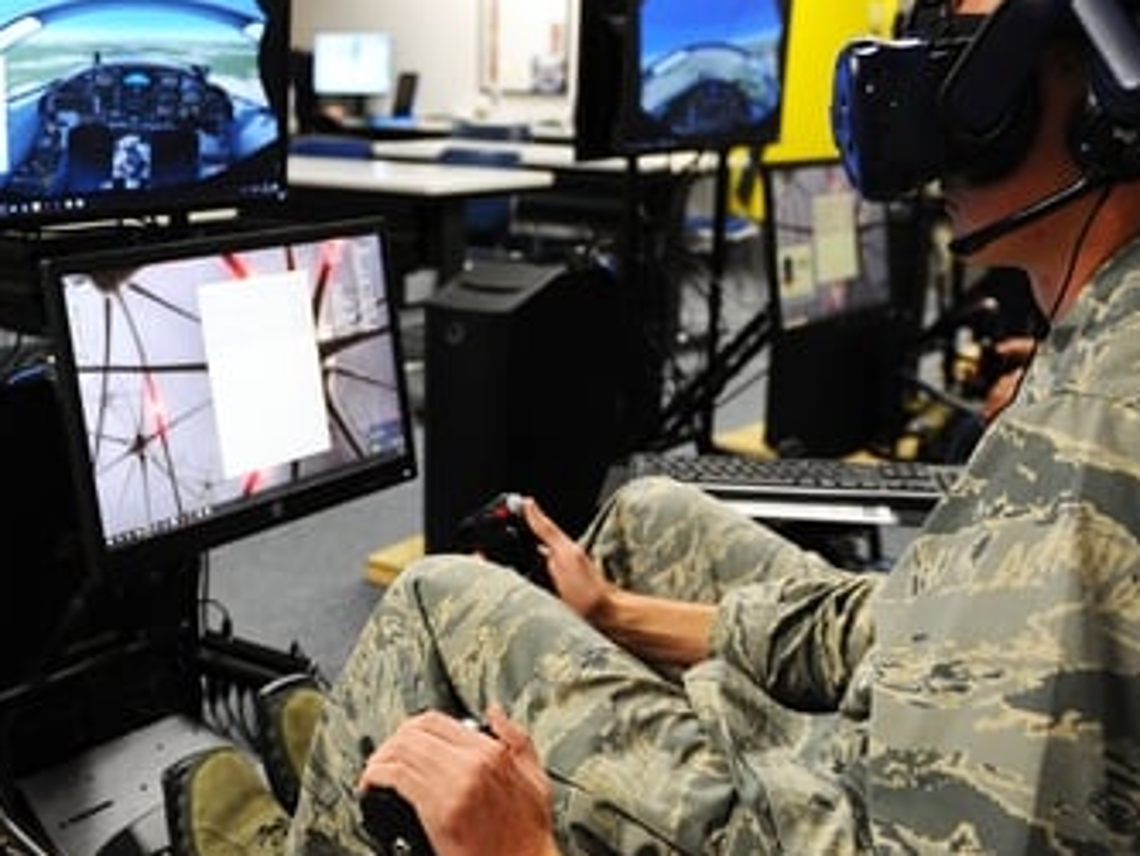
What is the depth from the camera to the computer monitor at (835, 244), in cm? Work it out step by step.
Edges: (827, 160), (827, 318)
True span parallel to the image plane ≈ 35.3 cm
Apparent span = 318 − 160 = 158 px
Focal length ≈ 1440 px
Distance = focal length × true span ÷ apparent span = 1440 × 35.3 ÷ 158 = 321.7 cm
